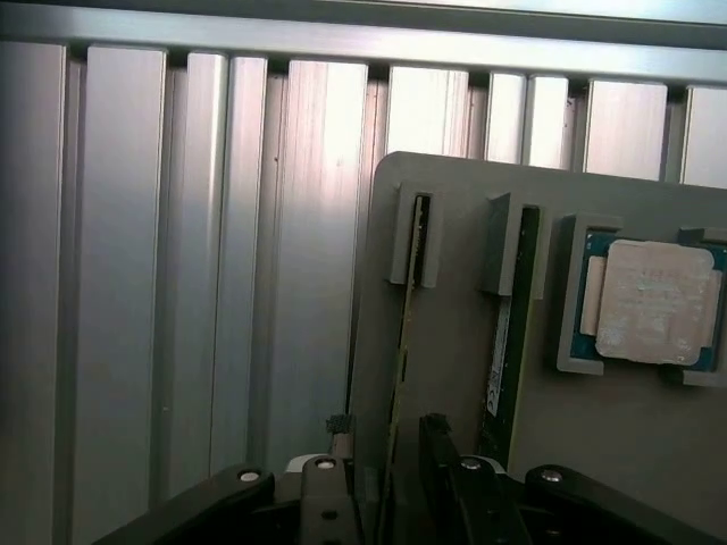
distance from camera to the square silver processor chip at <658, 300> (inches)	6.2
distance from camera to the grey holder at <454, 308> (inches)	6.8
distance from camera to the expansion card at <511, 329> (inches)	6.1
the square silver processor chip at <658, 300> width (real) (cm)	4.3
